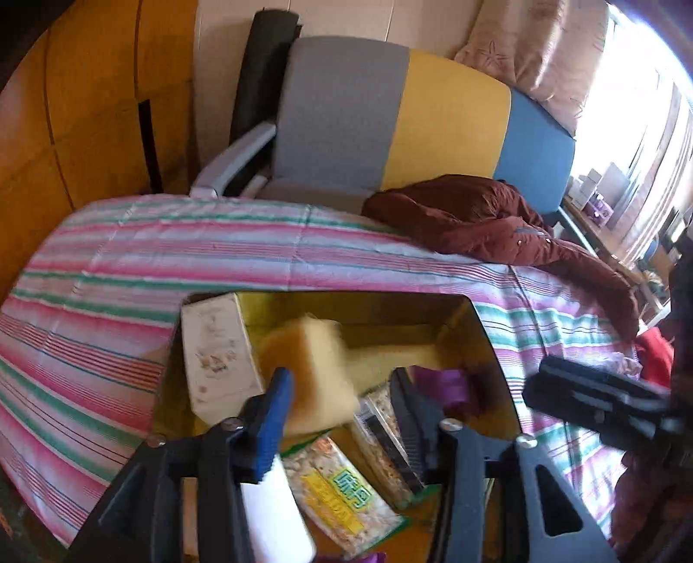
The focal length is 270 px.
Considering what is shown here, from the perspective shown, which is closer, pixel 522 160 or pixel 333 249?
pixel 333 249

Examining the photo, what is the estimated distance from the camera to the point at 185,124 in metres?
0.825

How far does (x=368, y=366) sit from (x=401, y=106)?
0.796 metres

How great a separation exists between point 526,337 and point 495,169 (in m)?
0.722

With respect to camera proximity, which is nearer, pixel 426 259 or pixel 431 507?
pixel 431 507

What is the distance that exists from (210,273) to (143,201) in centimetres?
27.5

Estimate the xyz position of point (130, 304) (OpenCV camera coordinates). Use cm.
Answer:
(-24.9, 0.2, 24.5)

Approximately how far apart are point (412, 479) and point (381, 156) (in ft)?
2.791

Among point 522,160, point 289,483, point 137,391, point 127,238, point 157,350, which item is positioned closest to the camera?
point 289,483

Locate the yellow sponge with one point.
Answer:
[312,373]

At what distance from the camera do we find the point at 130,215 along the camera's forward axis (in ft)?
1.121

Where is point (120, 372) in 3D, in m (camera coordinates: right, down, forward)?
(-0.224, 0.071, 0.197)

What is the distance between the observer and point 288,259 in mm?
319

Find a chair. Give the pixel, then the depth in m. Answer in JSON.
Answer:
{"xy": [390, 113], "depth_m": 0.663}

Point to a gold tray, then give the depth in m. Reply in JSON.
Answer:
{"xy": [454, 333], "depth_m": 0.263}

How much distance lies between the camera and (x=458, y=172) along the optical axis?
757 mm

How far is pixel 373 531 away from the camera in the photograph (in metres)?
0.138

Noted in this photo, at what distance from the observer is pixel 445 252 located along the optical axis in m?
0.357

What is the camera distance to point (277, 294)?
0.223m

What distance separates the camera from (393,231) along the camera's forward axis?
0.382 m

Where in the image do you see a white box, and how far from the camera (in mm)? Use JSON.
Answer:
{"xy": [217, 351], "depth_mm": 177}
